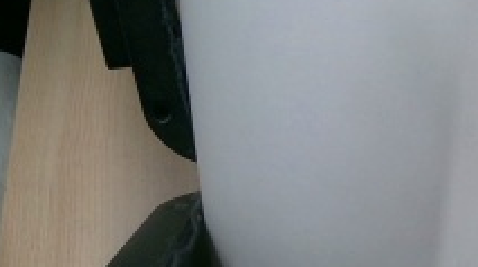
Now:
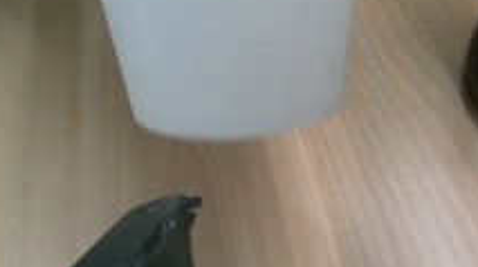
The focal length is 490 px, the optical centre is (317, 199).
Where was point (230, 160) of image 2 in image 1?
hidden
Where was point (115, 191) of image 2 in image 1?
hidden
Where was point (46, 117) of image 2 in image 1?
hidden
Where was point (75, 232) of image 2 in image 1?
hidden
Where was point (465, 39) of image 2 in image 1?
out of view
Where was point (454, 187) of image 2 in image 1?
out of view
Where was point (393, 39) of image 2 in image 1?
out of view
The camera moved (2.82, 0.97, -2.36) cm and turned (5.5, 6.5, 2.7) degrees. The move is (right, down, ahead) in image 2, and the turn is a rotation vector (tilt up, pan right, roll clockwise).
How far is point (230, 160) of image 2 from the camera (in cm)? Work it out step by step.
In image 1: hidden, so can't triangulate
Depth ~ 21.7 cm
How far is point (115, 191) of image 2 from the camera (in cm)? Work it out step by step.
In image 1: hidden, so can't triangulate
Depth ~ 21.3 cm
